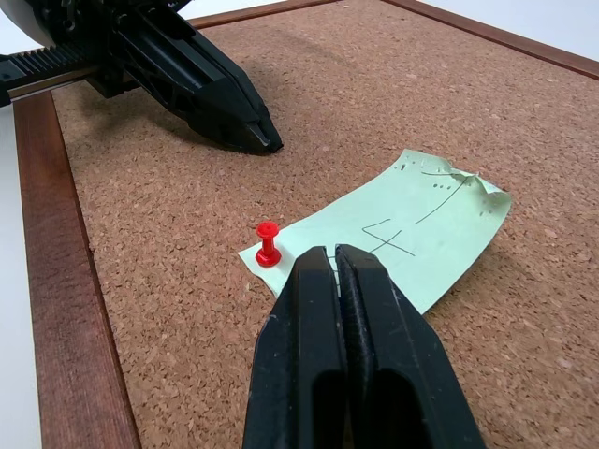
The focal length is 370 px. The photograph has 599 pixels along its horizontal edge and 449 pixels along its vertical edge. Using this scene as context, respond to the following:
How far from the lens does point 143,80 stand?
0.16m

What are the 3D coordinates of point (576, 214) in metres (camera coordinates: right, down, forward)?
(0.097, -0.004, 0.126)

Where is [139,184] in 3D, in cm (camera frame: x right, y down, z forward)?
(-6.0, -1.6, 14.3)

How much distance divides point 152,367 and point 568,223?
5.42 inches

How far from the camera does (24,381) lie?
9.2 cm

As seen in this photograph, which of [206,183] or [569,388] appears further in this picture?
[206,183]

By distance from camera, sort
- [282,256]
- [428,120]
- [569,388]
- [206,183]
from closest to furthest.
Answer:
[569,388], [282,256], [206,183], [428,120]

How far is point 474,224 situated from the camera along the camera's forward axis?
0.376ft

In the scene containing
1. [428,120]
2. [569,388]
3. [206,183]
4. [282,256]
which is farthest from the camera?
[428,120]

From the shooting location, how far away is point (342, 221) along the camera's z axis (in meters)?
0.12

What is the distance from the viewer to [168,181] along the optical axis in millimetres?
143

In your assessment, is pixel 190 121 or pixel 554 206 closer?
pixel 554 206

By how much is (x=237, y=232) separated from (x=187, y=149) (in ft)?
0.18

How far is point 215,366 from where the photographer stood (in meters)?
0.09

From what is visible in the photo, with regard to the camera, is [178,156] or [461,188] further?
[178,156]

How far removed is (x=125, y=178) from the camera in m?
0.15

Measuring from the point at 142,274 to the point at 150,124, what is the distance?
0.09 meters

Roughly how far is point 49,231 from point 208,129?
0.235ft

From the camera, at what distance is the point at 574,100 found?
0.599 feet

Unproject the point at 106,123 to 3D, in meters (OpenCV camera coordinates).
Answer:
(-0.091, -0.049, 0.176)

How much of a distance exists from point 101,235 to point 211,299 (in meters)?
0.05

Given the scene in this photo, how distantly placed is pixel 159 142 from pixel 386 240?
0.11 meters

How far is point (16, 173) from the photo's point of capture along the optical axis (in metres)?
0.15
